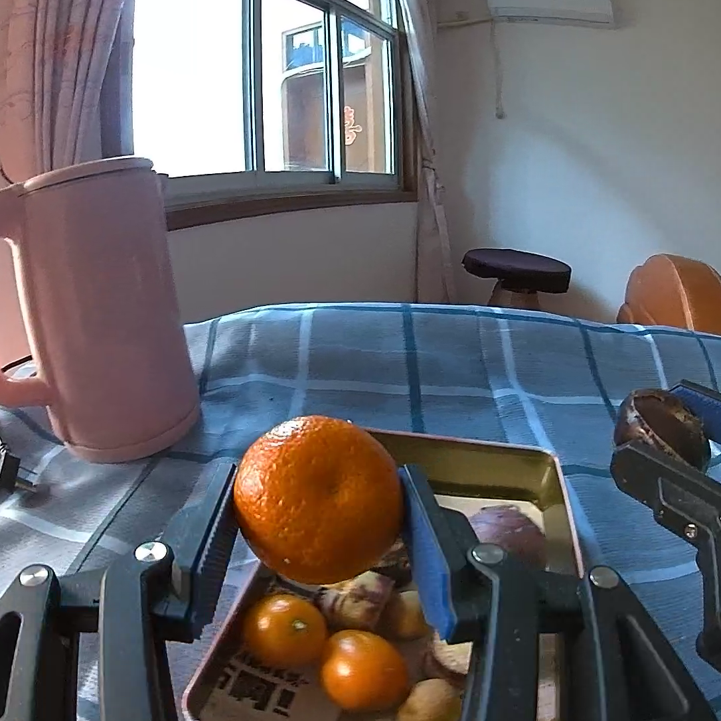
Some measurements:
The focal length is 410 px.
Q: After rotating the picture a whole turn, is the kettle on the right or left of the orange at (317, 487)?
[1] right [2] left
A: 2
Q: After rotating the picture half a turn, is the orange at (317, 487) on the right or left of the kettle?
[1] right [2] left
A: 2
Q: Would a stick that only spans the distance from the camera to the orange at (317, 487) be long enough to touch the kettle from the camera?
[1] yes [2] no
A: 2
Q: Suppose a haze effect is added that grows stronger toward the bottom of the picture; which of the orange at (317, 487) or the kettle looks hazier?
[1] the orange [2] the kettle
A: 1
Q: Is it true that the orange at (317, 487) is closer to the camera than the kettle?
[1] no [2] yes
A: 2
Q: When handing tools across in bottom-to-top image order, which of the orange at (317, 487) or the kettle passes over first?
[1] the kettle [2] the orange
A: 2
